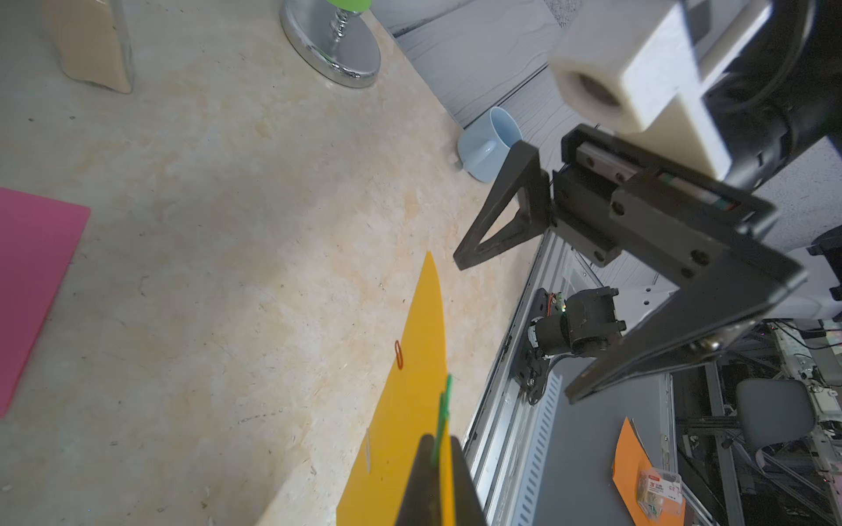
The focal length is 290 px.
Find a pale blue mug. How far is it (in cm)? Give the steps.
Position in the image: (487, 141)
Edges: (468, 172), (507, 113)
Span in the image = √((507 - 468)² + (172 - 113)²) = 71 px
Actual span ≈ 13.1 cm
Depth = focal length · actual span / span in the image = 290 · 13.1 / 71 = 53.5 cm
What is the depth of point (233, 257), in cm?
28.5
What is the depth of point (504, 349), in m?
0.478
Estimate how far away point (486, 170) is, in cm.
55.4
